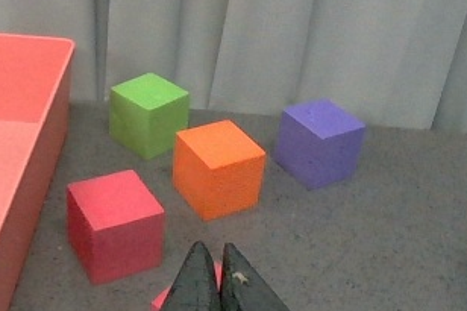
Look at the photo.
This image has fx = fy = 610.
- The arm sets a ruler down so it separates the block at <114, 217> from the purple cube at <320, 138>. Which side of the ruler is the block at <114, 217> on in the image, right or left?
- left
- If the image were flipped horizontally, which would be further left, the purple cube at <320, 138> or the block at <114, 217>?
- the purple cube
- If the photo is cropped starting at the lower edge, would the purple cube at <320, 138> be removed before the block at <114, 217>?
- no
